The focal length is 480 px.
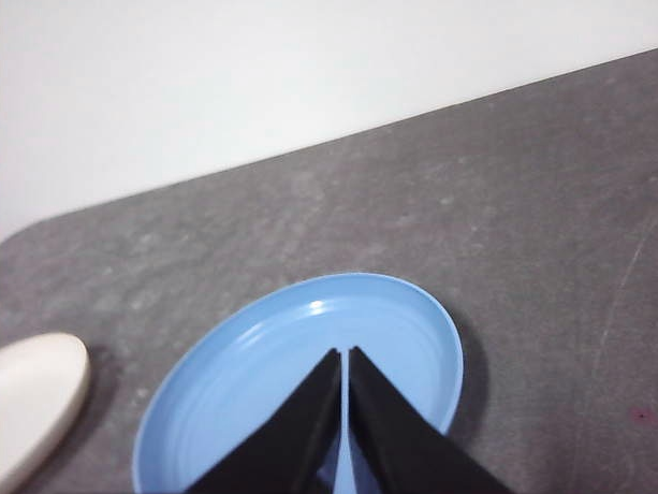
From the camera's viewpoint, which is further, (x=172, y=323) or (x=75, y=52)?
(x=75, y=52)

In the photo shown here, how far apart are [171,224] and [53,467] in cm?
38.8

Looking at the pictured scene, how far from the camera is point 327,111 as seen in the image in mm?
726

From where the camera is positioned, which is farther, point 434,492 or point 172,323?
point 172,323

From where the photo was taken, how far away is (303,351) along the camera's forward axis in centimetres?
34.3

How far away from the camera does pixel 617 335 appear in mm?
265

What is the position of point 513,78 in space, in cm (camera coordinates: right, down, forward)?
(25.2, -23.0, 65.7)

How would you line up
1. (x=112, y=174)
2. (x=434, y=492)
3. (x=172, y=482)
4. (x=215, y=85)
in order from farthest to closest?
(x=112, y=174) → (x=215, y=85) → (x=172, y=482) → (x=434, y=492)

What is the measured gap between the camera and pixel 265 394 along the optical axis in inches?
12.61

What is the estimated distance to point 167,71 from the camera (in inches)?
28.91

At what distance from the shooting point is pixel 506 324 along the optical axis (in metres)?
0.302

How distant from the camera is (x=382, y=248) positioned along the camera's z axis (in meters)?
0.432

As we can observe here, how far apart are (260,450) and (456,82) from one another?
678 mm

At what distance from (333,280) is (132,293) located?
0.272 metres

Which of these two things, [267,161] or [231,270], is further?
[267,161]

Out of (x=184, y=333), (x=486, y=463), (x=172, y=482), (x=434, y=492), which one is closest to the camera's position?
(x=434, y=492)

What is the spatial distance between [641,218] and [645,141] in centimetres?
12.8

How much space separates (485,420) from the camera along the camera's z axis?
9.87 inches

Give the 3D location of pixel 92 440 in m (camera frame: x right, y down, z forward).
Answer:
(-0.167, 0.137, 0.348)

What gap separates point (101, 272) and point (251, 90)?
334mm

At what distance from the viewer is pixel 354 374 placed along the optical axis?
104 millimetres

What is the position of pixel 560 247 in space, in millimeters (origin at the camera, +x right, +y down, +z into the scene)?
(167, 0, 346)

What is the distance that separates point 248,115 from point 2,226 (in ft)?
1.847
